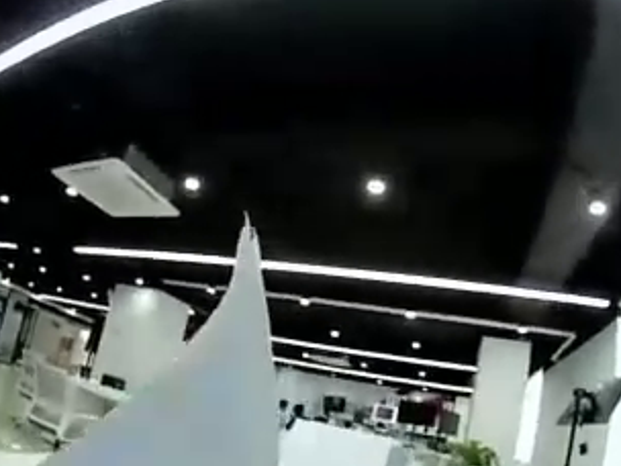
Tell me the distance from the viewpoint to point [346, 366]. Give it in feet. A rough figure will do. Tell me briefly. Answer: 18 ft.
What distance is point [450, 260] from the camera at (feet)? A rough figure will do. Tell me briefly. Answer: Depth: 14 ft.
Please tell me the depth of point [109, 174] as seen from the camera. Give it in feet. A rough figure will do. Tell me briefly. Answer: Estimated at 11 ft.
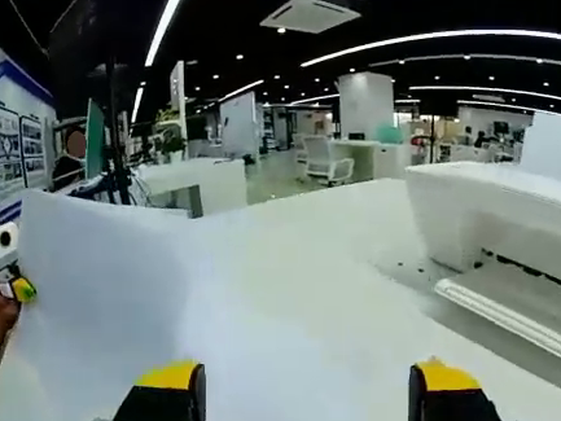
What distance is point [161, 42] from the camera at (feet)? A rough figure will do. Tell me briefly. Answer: Depth: 11 ft.
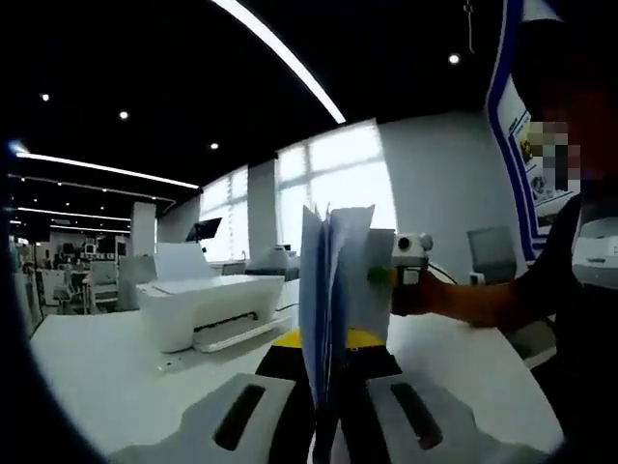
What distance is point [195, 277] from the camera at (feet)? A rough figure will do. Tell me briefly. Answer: Depth: 2 ft.
